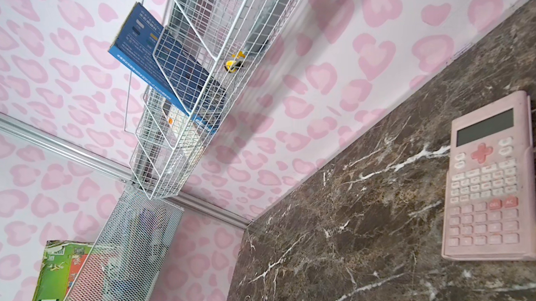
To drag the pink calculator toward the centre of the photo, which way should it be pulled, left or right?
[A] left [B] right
A
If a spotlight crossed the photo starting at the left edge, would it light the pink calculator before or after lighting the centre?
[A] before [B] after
B
